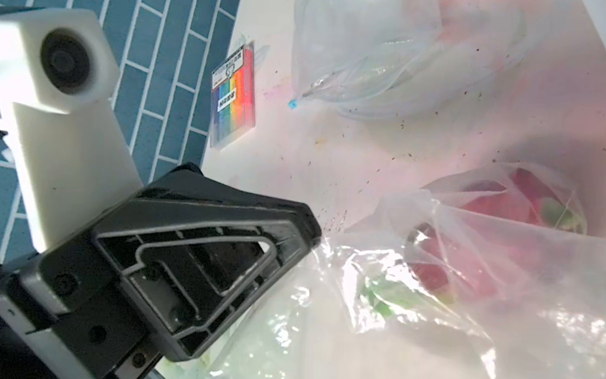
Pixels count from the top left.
1. depth from camera for pixel (154,192)
0.179 metres
2. At what distance from the camera does pixel (526,178) appear?
0.283 metres
3. Depth reading at pixel (358,22)?
0.510 metres
